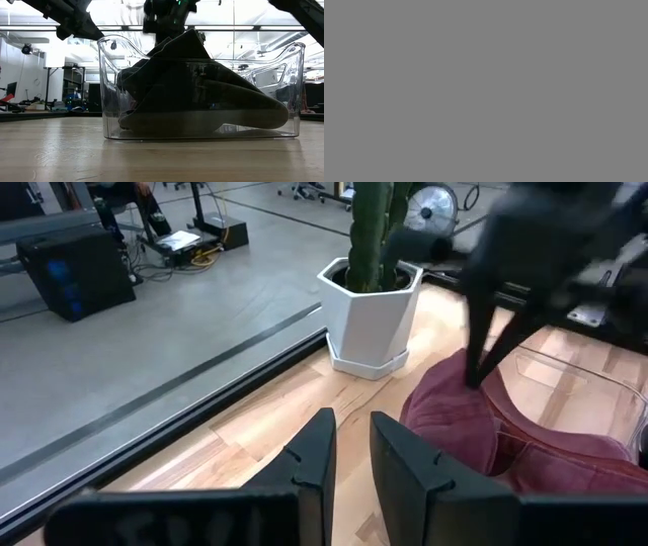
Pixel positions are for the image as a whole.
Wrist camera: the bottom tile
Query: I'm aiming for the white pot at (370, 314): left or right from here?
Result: Right!
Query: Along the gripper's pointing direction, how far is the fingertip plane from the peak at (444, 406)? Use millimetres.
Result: Something like 157 millimetres.
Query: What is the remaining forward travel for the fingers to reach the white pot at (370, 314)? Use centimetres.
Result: Around 32.4 centimetres to go.
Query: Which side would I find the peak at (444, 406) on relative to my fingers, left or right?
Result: My answer: right.
